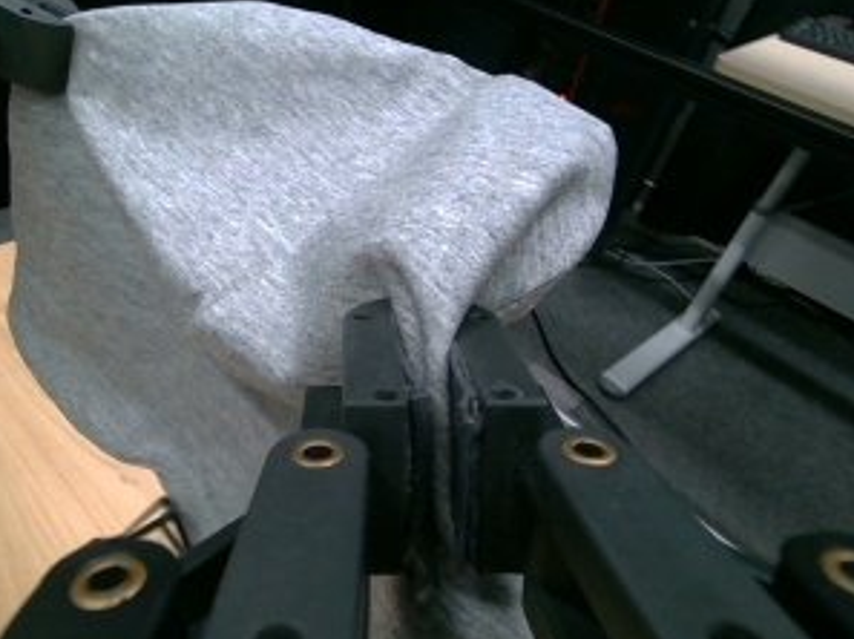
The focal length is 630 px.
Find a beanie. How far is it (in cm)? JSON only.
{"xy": [260, 179], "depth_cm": 17.2}
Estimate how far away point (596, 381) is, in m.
1.46
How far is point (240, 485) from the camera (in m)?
0.17
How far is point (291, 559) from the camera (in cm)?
5.5
